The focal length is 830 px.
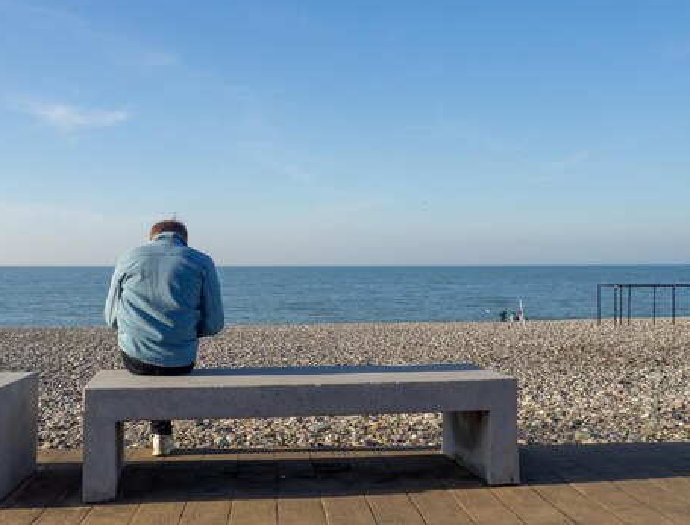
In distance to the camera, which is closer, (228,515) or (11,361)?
(228,515)

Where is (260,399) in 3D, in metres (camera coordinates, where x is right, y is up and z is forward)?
(-0.45, -0.73, 4.39)

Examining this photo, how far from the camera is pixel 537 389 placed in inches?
432

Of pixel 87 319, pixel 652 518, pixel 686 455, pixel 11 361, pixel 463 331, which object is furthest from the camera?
pixel 87 319

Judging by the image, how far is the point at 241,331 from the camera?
88.0 feet

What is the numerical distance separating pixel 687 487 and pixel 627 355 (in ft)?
41.3

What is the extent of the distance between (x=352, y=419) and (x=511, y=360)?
8.47 metres

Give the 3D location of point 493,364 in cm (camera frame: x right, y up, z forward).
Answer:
(273, -188, 1539)

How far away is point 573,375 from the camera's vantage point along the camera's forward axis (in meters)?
13.0

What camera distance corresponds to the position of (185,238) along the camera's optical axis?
16.4 feet

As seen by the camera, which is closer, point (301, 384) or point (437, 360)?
point (301, 384)

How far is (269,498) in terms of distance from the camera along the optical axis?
4.36 metres

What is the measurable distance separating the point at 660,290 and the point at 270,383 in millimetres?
80039

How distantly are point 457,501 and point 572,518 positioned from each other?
59 cm

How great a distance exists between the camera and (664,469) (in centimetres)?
506

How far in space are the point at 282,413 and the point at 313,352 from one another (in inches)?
563

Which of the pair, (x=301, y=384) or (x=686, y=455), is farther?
(x=686, y=455)

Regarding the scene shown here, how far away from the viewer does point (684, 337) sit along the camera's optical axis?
21.1 meters

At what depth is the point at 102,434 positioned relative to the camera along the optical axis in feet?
13.8

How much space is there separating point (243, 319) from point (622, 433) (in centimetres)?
3825

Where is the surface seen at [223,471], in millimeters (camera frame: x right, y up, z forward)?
(-727, -1246, 4978)

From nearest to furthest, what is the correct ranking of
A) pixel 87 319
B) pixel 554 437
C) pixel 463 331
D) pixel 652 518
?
1. pixel 652 518
2. pixel 554 437
3. pixel 463 331
4. pixel 87 319

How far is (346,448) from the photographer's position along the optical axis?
5.76 metres
